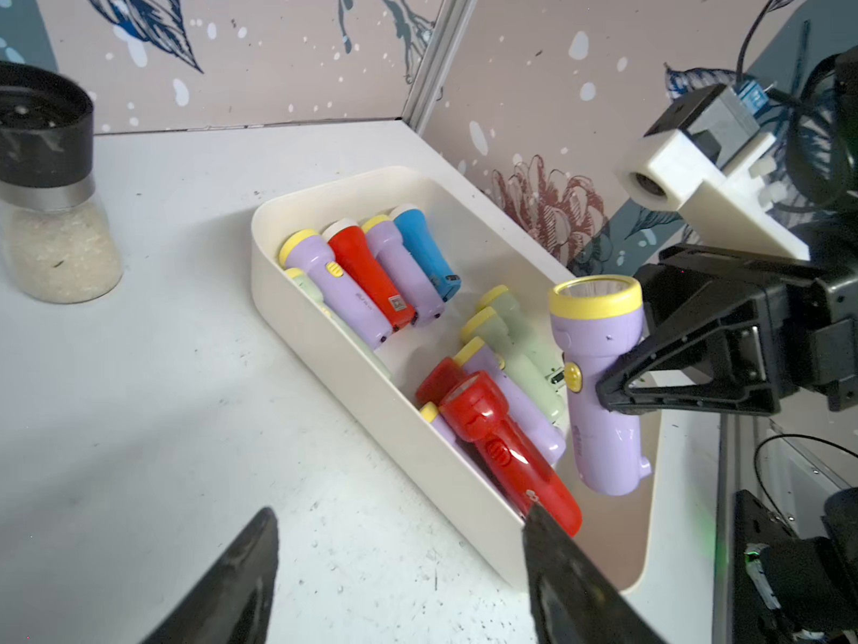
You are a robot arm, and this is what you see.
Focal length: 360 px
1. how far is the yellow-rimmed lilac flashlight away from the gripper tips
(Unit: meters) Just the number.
0.148
